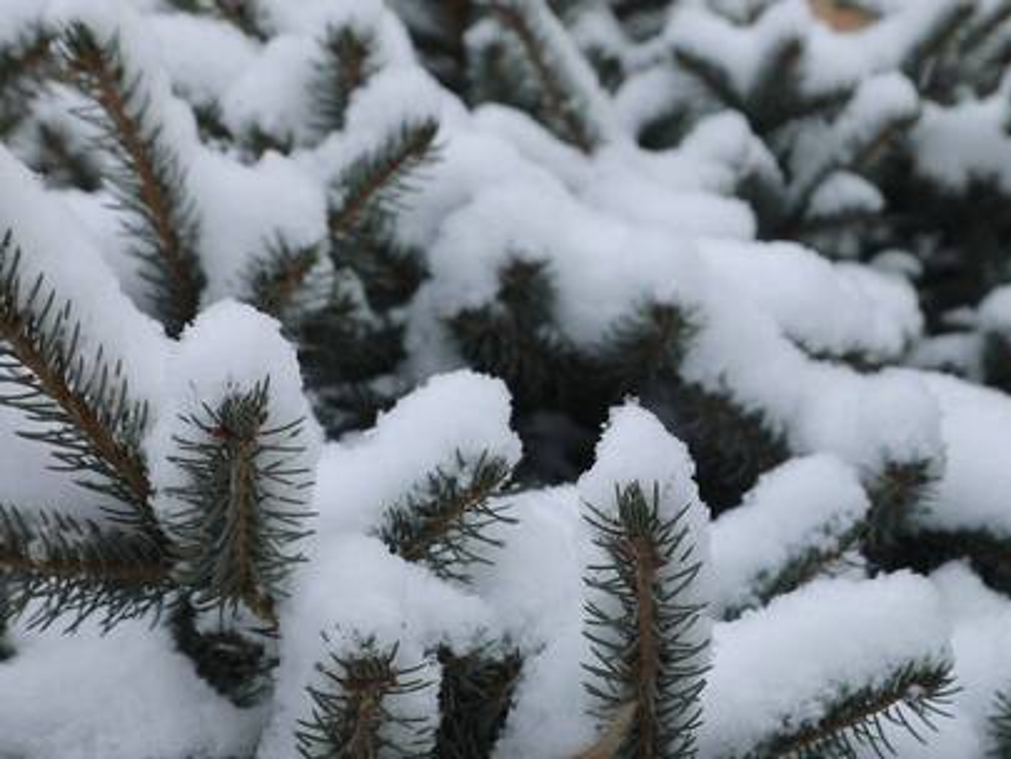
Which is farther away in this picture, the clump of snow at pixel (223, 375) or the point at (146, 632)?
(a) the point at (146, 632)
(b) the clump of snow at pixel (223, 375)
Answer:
a
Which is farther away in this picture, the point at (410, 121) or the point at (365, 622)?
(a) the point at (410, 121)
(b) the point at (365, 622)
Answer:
a
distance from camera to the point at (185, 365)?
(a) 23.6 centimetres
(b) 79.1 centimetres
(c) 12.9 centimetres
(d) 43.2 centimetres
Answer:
d
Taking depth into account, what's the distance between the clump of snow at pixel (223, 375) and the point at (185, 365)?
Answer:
1.2 centimetres.
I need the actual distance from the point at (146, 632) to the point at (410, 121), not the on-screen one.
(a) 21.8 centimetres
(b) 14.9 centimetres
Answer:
a
